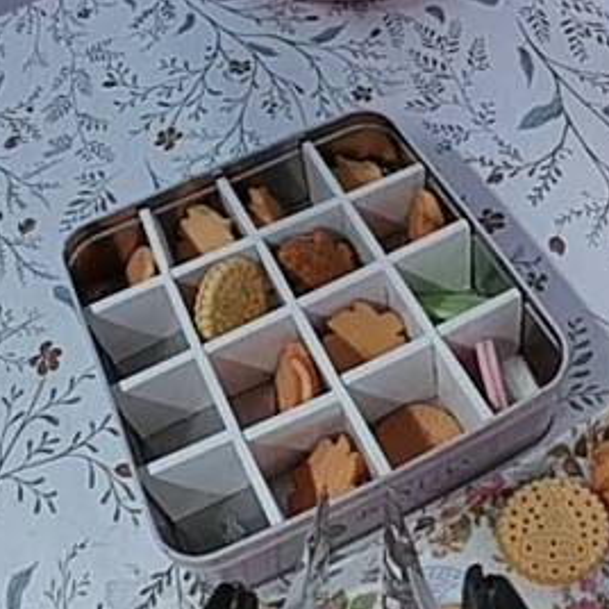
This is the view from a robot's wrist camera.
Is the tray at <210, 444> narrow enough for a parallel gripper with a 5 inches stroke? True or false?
False
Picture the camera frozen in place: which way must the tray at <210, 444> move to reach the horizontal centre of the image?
right
